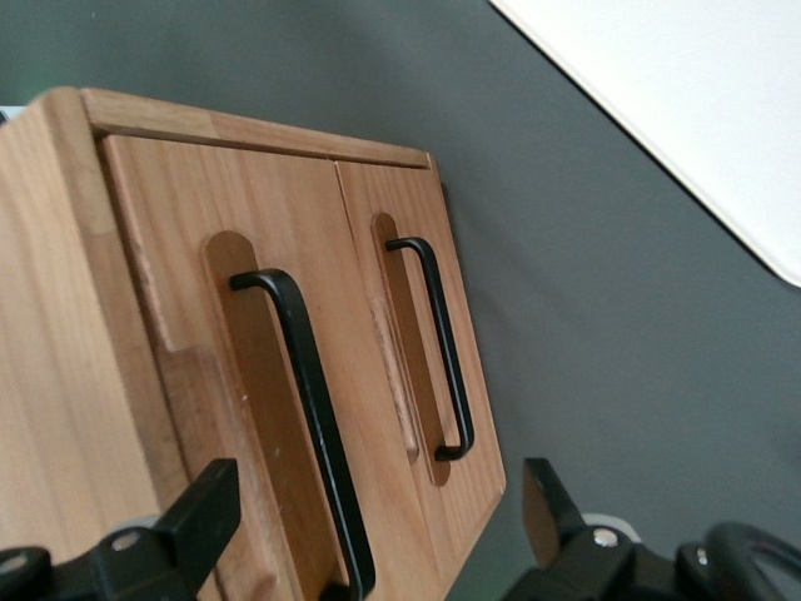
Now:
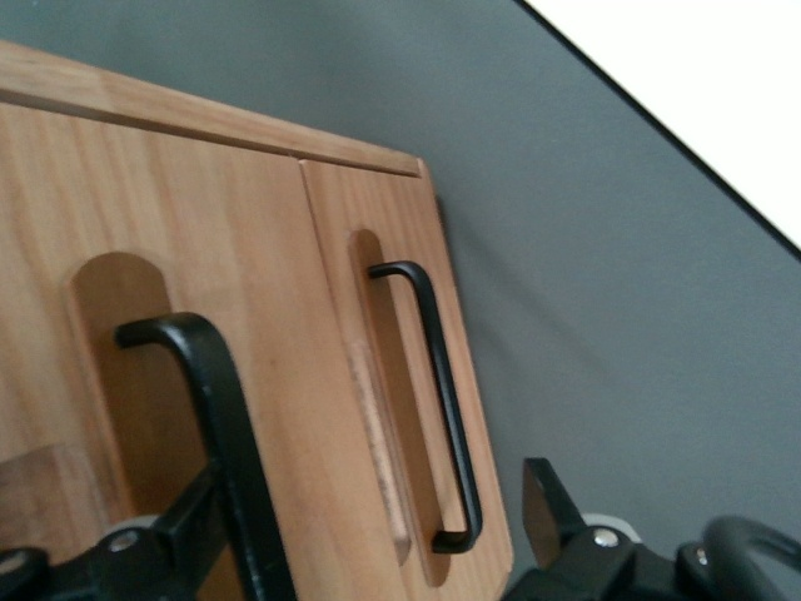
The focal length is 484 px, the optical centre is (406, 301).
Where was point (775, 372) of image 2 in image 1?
[717, 328]
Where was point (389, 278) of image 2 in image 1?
[402, 250]
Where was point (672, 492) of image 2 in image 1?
[636, 429]
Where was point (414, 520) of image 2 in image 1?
[421, 434]
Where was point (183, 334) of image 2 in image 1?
[272, 280]
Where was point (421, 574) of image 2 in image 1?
[426, 474]
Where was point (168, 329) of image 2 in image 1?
[262, 277]
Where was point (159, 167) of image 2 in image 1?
[245, 173]
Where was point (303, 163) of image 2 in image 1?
[336, 163]
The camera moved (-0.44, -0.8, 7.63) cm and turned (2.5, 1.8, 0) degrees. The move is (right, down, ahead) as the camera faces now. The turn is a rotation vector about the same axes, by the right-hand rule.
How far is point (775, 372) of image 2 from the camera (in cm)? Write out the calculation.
Same point in image 1: (717, 328)
Lens distortion: small
Corrected for the turn = (717, 328) rotated by (-2.5, -1.8, 0) degrees = (697, 349)
Parallax in x = 697 - 775 = -78 px
Pixels from centre = 697 - 406 = 291 px
Depth = (focal length × move right - pixels from centre × move ahead) / parallax = (484 × (-0.44) - 291 × 7.63) / (-78) = (-212.96 - 2220.33) / (-78) = -2433.29 / (-78) = 31.2 cm
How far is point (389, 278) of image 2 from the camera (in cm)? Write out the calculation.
Same point in image 1: (402, 250)
Lens distortion: small
Corrected for the turn = (402, 250) rotated by (-2.5, -1.8, 0) degrees = (387, 271)
Parallax in y = 271 - 278 = -7 px, too small to triangulate
Depth ≈ 28.3 cm
